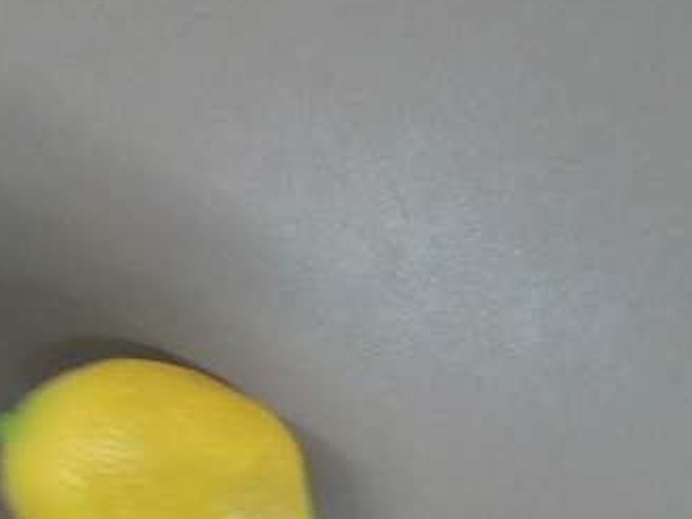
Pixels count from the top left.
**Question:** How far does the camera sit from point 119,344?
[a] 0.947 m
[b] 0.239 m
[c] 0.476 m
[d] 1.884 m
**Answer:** [b]

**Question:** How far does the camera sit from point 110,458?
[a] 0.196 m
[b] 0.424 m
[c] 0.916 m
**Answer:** [a]

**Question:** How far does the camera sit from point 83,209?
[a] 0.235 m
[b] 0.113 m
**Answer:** [a]

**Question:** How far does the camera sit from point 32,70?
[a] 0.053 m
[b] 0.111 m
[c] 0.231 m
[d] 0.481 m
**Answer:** [c]

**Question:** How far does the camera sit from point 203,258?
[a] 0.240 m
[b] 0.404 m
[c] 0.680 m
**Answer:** [a]

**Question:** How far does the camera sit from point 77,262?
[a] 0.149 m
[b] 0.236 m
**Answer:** [b]

